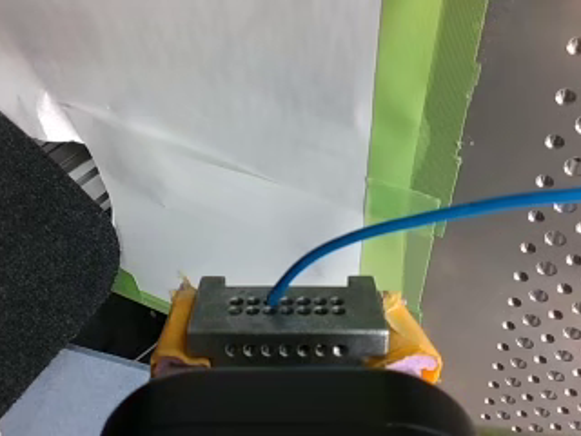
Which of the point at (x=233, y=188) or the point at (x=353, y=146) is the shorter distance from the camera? That's the point at (x=353, y=146).
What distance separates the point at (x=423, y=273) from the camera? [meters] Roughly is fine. The depth is 0.31 m.
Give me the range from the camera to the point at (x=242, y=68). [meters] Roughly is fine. 0.29 m or so.
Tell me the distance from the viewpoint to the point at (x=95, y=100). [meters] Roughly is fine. 0.40 m from the camera.
